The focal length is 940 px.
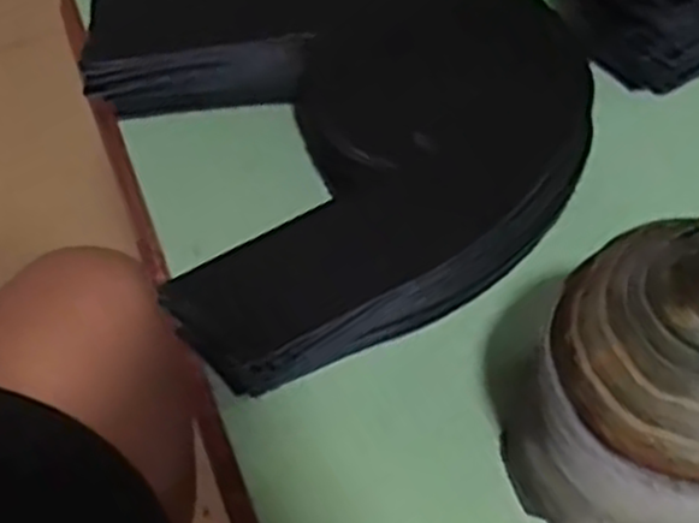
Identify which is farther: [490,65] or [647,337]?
[490,65]

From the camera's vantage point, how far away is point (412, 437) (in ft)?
1.506

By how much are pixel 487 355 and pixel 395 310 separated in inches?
2.29

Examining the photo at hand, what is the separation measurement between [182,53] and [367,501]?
0.794 feet

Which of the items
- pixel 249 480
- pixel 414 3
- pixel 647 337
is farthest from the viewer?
pixel 414 3

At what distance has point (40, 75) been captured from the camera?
4.874 ft

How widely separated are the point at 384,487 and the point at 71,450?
0.534 feet

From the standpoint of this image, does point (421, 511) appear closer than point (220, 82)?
Yes

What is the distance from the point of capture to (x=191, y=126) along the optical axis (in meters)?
0.547

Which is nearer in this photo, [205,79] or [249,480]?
[249,480]

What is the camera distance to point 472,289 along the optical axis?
0.485m

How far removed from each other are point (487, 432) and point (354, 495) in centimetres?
7.2

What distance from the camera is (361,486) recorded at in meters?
0.448

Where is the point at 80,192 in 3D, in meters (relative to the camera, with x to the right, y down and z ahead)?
(-0.413, -0.105, 1.431)

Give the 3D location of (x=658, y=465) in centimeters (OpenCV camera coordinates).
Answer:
(10.6, 7.0, 32.9)

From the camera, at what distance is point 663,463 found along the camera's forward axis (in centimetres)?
32.8

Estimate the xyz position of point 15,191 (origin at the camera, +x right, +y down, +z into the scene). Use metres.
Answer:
(-0.504, -0.105, 1.403)

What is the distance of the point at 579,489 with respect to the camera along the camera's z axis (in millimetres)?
378

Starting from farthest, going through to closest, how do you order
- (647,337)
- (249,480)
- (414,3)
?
(414,3)
(249,480)
(647,337)

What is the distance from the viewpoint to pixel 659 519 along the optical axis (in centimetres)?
36.5

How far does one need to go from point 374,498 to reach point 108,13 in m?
0.281

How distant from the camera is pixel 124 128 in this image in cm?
53.4

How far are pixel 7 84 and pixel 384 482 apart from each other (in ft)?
4.030
